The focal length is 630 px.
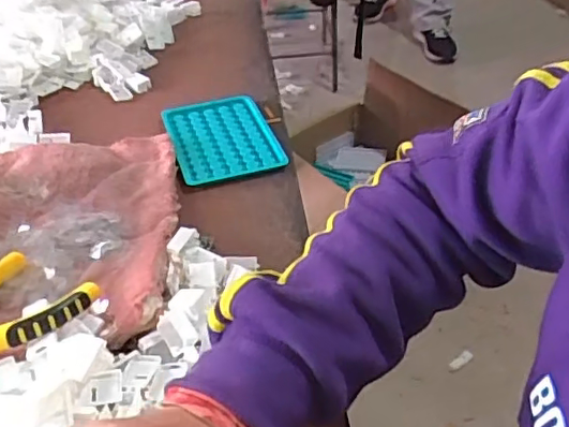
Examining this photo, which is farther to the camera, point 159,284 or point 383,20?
point 383,20

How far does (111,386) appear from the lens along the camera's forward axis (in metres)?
0.39

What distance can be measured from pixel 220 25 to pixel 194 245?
1.467 feet

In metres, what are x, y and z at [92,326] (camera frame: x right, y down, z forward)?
(-0.128, 0.075, 0.430)

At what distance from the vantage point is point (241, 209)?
0.54 m

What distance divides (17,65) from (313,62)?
5.346 feet

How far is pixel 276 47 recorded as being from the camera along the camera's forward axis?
8.104ft

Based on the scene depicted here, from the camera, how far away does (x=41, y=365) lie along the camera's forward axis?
0.40 metres

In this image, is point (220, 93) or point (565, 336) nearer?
point (565, 336)

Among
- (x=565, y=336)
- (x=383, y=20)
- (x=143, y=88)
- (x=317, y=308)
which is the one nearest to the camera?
(x=565, y=336)

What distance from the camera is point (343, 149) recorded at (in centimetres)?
171.8

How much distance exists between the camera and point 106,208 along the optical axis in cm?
53.2

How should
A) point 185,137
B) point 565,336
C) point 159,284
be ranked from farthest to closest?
1. point 185,137
2. point 159,284
3. point 565,336

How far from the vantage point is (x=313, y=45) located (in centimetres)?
251.1

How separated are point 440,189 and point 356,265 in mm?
70

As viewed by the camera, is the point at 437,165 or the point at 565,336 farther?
the point at 437,165

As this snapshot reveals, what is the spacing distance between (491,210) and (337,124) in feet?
4.35

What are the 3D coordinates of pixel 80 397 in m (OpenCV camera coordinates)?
(-0.120, 0.108, 0.382)

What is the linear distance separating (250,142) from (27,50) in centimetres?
29.6

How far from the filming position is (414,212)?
368 mm

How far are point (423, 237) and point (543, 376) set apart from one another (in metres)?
0.10

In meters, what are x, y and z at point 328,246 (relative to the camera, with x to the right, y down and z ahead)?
(0.025, 0.019, 0.365)

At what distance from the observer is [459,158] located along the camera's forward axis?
1.193 ft
